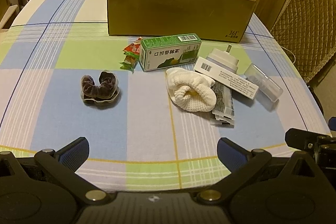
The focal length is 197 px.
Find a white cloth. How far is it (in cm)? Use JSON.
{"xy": [190, 88], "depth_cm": 29.5}
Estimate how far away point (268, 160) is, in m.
0.078
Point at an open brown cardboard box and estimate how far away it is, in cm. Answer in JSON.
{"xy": [179, 11], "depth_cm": 39.1}
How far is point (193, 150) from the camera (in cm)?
27.8
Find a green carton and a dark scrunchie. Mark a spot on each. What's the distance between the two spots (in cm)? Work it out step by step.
Green carton: pixel (170, 52), depth ≈ 35.4 cm
Dark scrunchie: pixel (101, 88), depth ≈ 28.8 cm
Offset in the image plane ≈ 12.9 cm
Depth offset = 35.4 - 28.8 = 6.6 cm
Distance = √(offset in the image plane² + depth offset²) = √(12.9² + 6.6²) = 14.5 cm
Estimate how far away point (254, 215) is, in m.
0.045
